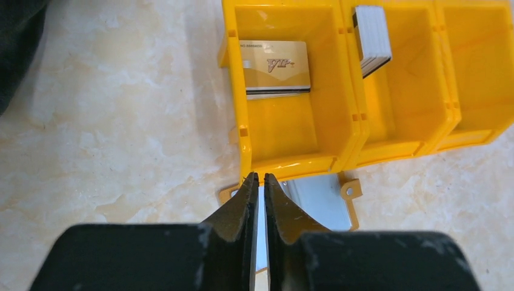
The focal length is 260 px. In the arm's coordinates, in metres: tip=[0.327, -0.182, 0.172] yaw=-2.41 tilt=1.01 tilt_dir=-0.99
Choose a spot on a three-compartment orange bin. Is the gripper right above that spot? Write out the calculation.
Three-compartment orange bin: pixel (431, 105)
Going straight down, the gripper lands at: (229, 178)
Error right in the image ≈ 0.226 m
Error up in the image ≈ 0.084 m
Image right, in the arm's axes = (cos(yaw), sin(yaw)) = (cos(-2.41), sin(-2.41)) = (-0.744, -0.668)
Image up, in the arm's axes = (-sin(yaw), cos(yaw)) = (0.668, -0.744)
Move = error right × image right + error up × image up = 0.226 × (-0.744, -0.668) + 0.084 × (0.668, -0.744) = (-0.112, -0.213) m
Target = tip + move = (0.327, -0.182) + (-0.112, -0.213) = (0.215, -0.395) m
Distance to move = √((-0.112)² + (-0.213)²) = 0.241 m
Lined up (within 0.02 m)? 0.241 ≥ 0.02, so no
